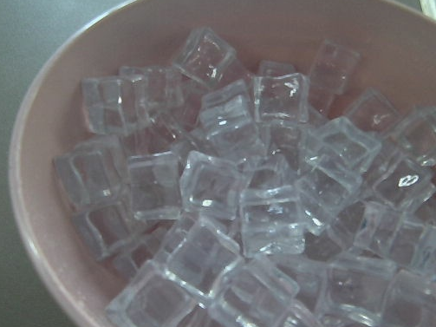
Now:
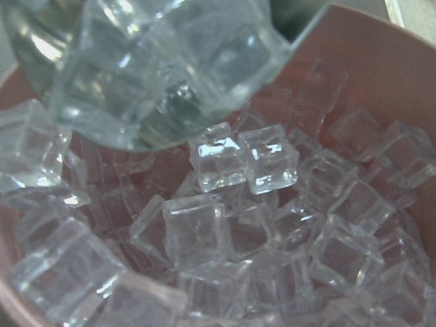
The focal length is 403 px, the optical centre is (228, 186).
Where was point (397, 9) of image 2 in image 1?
[432, 1]
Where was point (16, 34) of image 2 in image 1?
moved
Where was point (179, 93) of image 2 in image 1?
moved
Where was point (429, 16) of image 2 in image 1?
out of view
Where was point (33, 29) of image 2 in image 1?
moved
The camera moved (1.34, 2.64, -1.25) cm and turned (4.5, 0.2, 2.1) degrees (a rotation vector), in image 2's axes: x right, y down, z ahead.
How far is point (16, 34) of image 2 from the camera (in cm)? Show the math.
In image 1: it moved, so can't triangulate
Depth ≈ 10.9 cm
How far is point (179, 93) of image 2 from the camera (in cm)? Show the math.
In image 1: it moved, so can't triangulate
Depth ≈ 11.5 cm
